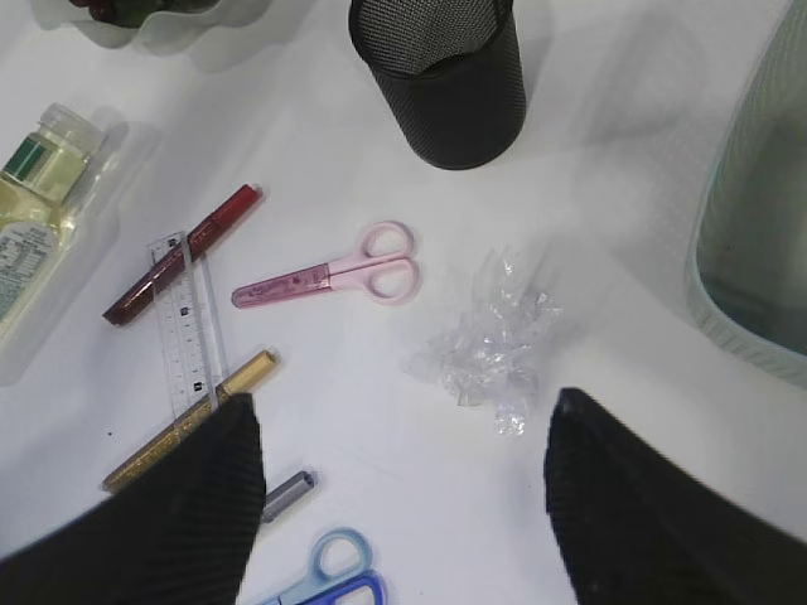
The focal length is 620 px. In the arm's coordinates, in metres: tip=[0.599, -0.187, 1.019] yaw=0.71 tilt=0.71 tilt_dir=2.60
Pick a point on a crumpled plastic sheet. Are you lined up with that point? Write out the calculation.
Crumpled plastic sheet: pixel (486, 347)
Going straight down, the gripper lands at: (501, 419)
Offset right in the image: about -0.007 m
Offset up in the image: about 0.041 m
Image right, in the arm's axes = (cos(yaw), sin(yaw)) = (cos(0.71), sin(0.71)) = (0.758, 0.652)
Image up, in the arm's axes = (-sin(yaw), cos(yaw)) = (-0.652, 0.758)
Move = offset right * image right + offset up * image up = -0.007 * (0.758, 0.652) + 0.041 * (-0.652, 0.758) = (-0.032, 0.027) m
Goal = tip + move = (0.599, -0.187) + (-0.032, 0.027) = (0.567, -0.160) m
Distance to move = sqrt((-0.032)^2 + 0.027^2) = 0.042 m
Lined up (within 0.02 m)? 0.042 >= 0.02, so no
